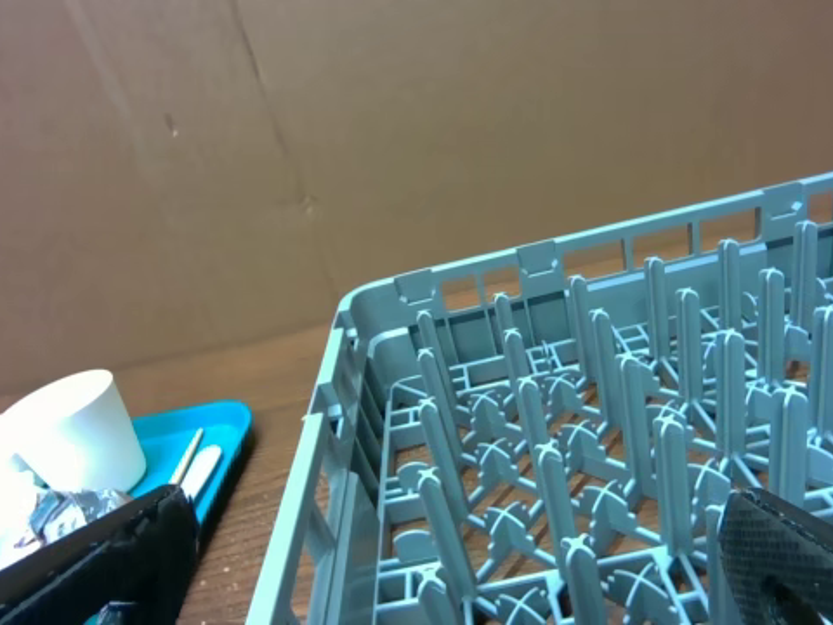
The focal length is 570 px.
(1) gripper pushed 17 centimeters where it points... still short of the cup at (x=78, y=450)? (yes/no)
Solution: Yes
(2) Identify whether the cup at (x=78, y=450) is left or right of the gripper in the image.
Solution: Left
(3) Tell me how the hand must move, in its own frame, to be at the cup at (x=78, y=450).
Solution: Left 27.6 centimeters, down 18.8 centimeters, forward 25.1 centimeters
